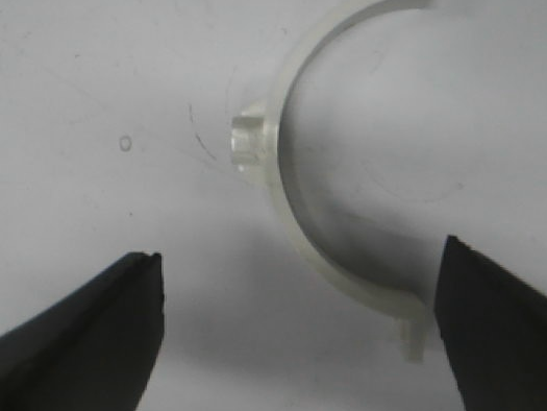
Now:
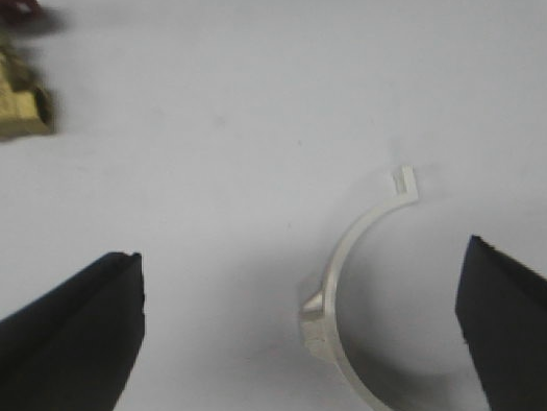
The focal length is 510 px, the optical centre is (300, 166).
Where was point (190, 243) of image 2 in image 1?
out of view
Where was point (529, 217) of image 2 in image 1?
out of view
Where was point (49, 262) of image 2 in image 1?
out of view
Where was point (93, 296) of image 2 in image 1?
on the gripper
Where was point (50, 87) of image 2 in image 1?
out of view
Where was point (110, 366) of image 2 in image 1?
on the gripper
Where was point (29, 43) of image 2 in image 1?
out of view
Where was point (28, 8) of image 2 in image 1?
out of view
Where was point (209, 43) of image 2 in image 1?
out of view
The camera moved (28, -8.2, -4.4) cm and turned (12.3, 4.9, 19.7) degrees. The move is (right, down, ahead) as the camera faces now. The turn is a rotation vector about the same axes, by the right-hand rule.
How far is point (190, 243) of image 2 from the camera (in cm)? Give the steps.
In image 1: out of view, so can't triangulate
Depth by eye: about 27.6 cm
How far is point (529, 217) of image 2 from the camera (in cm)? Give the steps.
In image 1: out of view, so can't triangulate
Depth by eye: about 28.5 cm
